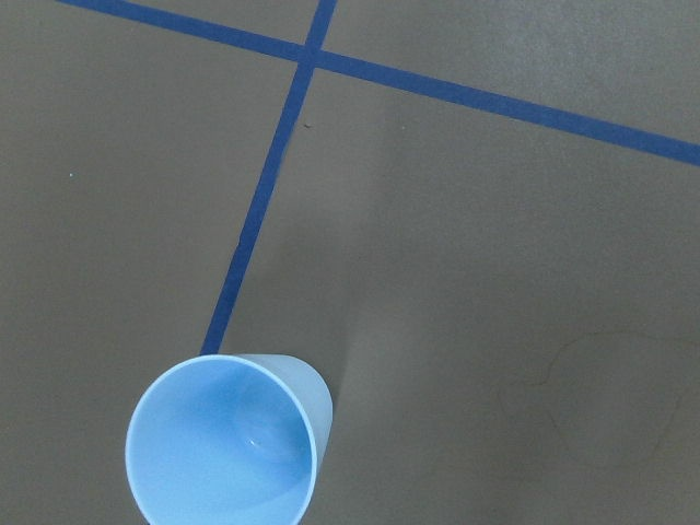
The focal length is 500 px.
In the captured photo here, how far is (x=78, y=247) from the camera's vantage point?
300 mm

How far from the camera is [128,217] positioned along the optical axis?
0.296m

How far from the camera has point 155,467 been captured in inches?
8.19

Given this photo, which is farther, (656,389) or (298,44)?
(298,44)

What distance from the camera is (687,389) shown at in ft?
0.798

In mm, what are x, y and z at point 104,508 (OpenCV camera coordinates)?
(-141, 142, 288)

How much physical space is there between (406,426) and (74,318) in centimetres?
20.2

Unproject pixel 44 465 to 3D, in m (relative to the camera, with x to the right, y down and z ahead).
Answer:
(-0.180, 0.121, 0.296)

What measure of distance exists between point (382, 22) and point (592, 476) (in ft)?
0.854

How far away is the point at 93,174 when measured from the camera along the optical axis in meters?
0.301

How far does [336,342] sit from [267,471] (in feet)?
0.240

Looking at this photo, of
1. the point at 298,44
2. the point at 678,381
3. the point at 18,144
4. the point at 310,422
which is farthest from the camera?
the point at 18,144

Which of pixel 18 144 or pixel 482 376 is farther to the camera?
pixel 18 144

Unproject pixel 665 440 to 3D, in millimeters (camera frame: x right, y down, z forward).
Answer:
(153, 87, 243)

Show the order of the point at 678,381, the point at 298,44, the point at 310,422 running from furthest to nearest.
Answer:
the point at 298,44 > the point at 678,381 > the point at 310,422

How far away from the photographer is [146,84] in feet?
0.981

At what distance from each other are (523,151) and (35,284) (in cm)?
29.1

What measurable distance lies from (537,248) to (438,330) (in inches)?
2.60

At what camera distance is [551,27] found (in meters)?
0.263

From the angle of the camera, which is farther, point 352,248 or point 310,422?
point 352,248

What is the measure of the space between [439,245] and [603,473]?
13.8 centimetres

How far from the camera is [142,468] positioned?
0.664 feet

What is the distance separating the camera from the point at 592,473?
24.8 cm
